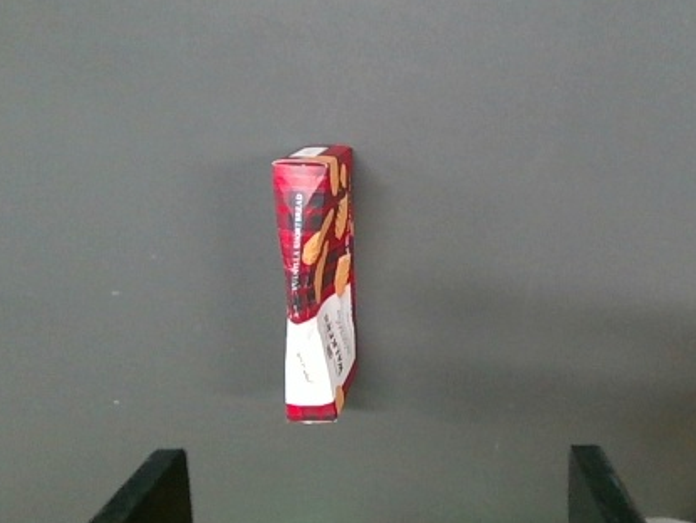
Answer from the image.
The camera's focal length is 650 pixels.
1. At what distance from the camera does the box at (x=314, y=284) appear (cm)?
around 51.0cm
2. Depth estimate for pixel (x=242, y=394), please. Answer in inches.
around 25.7in
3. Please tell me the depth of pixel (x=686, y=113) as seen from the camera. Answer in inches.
around 20.5in
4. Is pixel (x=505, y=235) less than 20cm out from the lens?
no
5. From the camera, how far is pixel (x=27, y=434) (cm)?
around 69.9cm
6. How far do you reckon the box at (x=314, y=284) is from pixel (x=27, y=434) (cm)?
around 38.4cm
